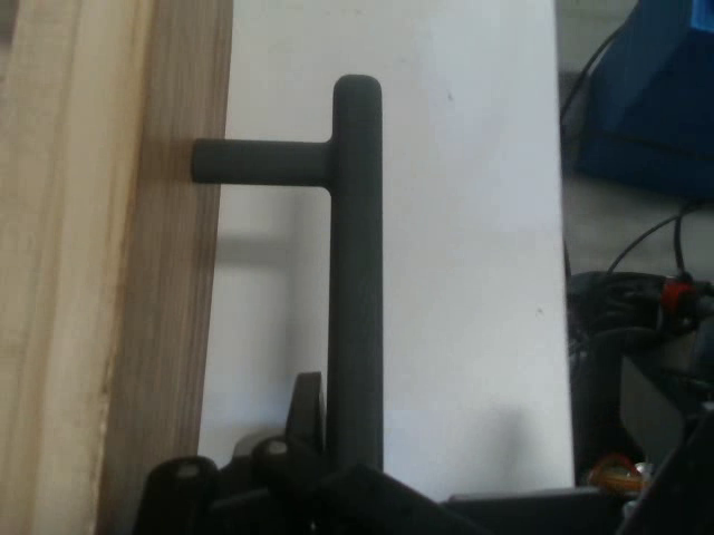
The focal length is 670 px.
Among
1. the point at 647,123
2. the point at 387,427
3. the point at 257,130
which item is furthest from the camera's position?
the point at 647,123

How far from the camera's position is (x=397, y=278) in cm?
26.5

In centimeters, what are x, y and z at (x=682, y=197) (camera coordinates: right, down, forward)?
(42.2, -9.0, 88.7)

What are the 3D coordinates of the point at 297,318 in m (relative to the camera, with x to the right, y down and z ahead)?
(-0.023, 0.020, 0.258)

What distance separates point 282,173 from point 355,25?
149 millimetres

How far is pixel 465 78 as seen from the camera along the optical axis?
0.293 m

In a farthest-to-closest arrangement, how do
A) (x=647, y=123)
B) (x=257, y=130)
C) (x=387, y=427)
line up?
(x=647, y=123), (x=257, y=130), (x=387, y=427)

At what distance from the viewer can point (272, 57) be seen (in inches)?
11.48

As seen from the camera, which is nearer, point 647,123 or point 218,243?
point 218,243

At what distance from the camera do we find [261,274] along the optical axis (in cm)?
26.3

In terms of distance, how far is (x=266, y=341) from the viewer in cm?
25.5

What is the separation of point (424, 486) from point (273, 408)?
0.200 feet

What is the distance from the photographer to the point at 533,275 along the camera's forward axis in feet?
0.877

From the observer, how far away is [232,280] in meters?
0.262

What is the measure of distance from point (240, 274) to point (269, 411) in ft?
0.177

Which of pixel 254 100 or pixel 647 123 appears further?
pixel 647 123

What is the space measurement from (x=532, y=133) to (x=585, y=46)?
766 mm

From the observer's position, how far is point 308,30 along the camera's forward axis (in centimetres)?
29.6

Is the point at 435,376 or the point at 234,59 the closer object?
the point at 435,376

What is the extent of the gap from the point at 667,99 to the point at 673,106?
0.040ft

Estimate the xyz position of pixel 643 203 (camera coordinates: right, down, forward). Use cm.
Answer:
(36.9, -8.2, 87.9)

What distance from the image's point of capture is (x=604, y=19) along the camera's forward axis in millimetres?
980

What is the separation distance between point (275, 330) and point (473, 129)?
0.119m
